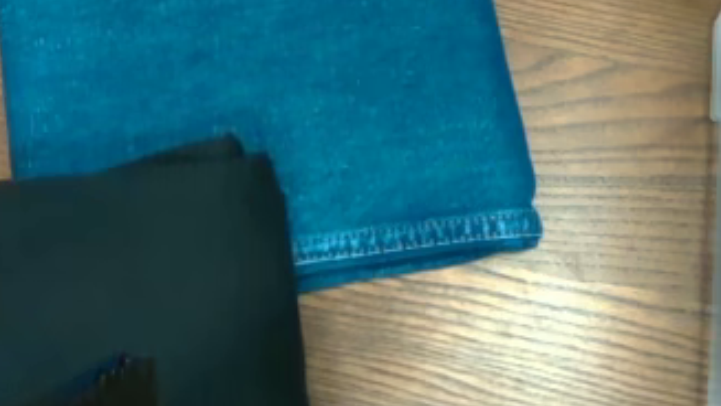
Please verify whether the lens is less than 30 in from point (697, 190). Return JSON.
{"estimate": true}
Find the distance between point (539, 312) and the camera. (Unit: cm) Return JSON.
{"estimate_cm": 34.4}
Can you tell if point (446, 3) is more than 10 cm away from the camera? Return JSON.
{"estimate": true}
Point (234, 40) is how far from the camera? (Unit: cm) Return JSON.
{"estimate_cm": 33.2}
